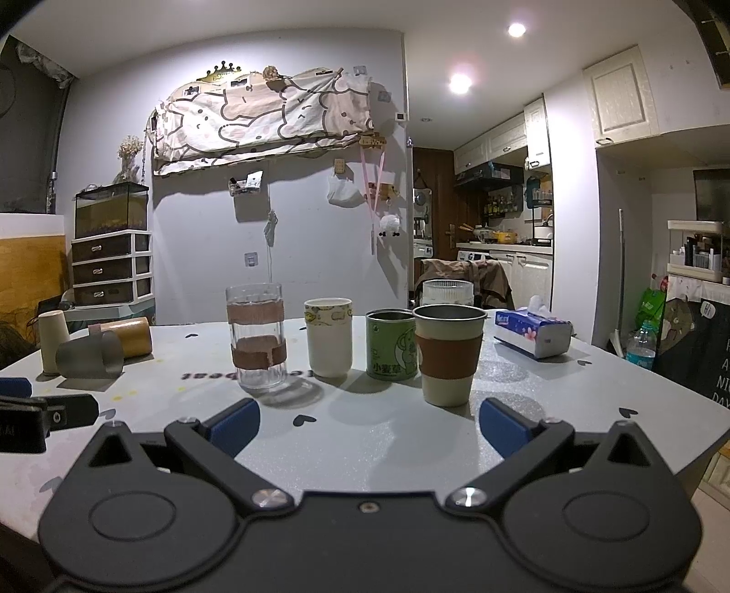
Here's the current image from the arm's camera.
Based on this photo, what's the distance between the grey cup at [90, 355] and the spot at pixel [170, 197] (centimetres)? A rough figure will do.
roughly 109 cm
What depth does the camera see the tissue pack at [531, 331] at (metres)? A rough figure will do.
roughly 0.49 m
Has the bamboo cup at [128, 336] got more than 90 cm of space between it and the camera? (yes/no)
no
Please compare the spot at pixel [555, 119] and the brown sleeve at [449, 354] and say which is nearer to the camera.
the brown sleeve at [449, 354]
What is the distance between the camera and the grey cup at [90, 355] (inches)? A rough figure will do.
roughly 15 in
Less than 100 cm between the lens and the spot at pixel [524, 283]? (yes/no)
no
